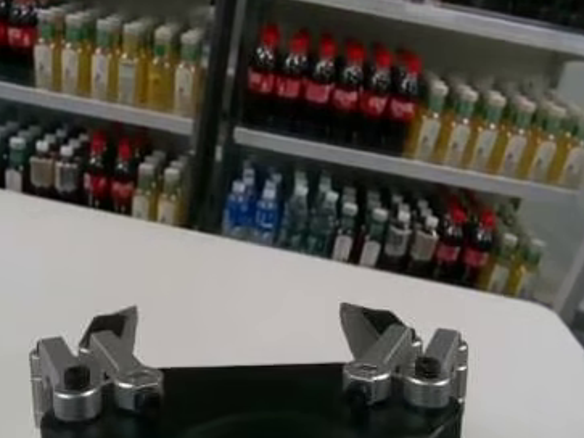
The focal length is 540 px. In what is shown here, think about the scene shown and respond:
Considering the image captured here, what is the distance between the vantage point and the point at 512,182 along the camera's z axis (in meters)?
1.375

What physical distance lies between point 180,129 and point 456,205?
0.773 m

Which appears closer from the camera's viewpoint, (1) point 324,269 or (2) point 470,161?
(1) point 324,269

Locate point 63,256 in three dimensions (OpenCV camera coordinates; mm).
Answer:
(-219, 36, 495)

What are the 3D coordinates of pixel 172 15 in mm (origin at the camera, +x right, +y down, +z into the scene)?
(-355, -602, 1578)

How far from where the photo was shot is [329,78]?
1341 mm

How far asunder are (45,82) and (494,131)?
114.3cm

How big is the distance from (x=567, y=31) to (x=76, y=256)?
1274mm

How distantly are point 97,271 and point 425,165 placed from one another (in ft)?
3.471

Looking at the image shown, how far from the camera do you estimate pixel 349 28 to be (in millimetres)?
1542

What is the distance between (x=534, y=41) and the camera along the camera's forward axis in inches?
50.94

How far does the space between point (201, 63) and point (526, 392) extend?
100.5cm

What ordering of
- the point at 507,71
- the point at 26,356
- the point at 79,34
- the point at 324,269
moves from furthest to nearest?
the point at 507,71 → the point at 79,34 → the point at 324,269 → the point at 26,356

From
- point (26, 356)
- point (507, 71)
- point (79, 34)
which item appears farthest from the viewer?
point (507, 71)

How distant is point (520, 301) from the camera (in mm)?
602

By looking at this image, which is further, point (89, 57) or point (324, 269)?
point (89, 57)

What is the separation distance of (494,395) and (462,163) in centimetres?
104.0

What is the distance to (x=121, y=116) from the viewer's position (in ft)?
4.424

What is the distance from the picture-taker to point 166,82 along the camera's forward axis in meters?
1.349

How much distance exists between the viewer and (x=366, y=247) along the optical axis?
1.455 meters

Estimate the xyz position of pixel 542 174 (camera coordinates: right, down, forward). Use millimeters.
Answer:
(634, -111, 1403)

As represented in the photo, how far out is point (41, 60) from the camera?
4.337 feet

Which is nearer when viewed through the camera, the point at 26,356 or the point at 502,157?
the point at 26,356
